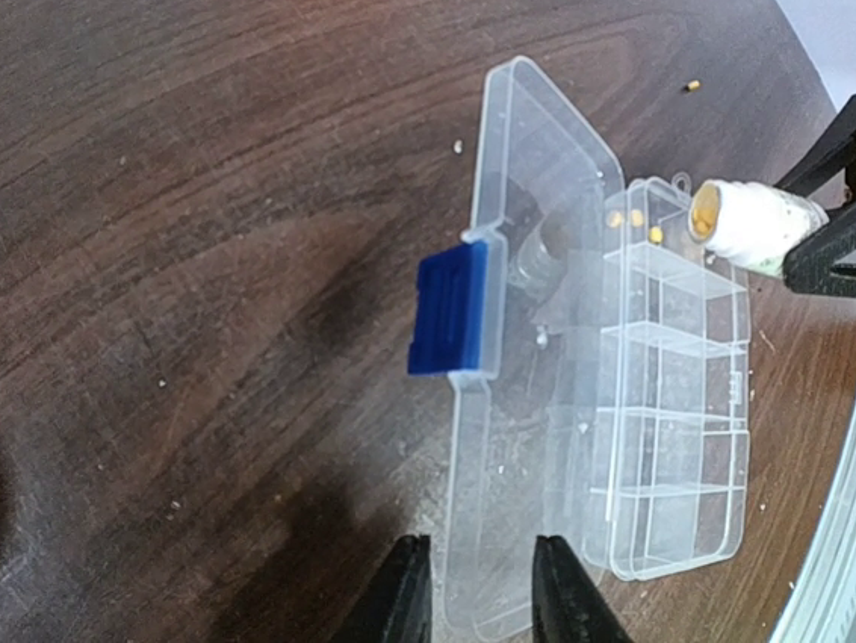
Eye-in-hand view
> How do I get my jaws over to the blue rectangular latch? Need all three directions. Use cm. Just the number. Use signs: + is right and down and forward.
-0.7, -4.0, 1.6
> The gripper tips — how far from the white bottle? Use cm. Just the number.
12.5
